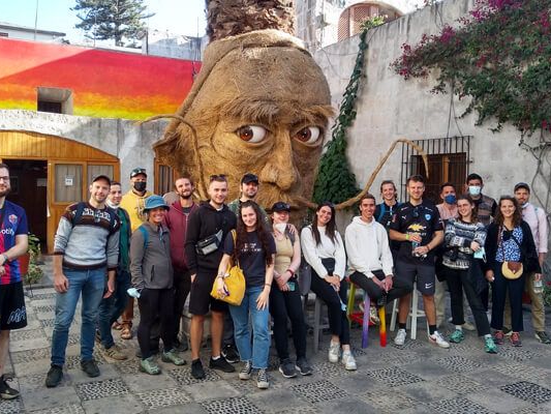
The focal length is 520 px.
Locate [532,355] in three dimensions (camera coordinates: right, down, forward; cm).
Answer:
(227, 131, 464)

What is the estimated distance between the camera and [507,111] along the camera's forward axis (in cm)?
729

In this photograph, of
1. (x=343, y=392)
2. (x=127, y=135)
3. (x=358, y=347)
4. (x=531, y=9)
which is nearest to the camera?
(x=343, y=392)

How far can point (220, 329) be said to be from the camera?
4.08 meters

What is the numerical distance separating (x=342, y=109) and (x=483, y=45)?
10.6 ft

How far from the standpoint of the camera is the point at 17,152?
9421 mm

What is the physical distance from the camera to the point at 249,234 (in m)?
3.89

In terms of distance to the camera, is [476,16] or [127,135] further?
[127,135]

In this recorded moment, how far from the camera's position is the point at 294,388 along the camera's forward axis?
147 inches

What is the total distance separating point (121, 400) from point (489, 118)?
6.43 m

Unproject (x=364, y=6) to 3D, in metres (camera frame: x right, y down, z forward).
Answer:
(2.23, -5.01, 13.16)

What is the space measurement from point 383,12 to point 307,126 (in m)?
10.5

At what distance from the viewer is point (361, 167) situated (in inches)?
402

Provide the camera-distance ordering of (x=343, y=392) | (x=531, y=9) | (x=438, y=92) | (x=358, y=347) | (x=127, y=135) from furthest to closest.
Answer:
1. (x=127, y=135)
2. (x=438, y=92)
3. (x=531, y=9)
4. (x=358, y=347)
5. (x=343, y=392)

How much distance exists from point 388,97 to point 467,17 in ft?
6.31

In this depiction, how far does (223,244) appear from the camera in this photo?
3.88m

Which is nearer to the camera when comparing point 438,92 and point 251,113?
point 251,113

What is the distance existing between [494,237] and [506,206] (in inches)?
12.5

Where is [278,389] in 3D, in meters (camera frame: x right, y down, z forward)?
(0.02, 1.29, 3.70)

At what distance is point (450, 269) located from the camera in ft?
16.6

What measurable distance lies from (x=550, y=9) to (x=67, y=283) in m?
6.84

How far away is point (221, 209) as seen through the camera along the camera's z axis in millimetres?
3946

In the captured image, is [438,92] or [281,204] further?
[438,92]
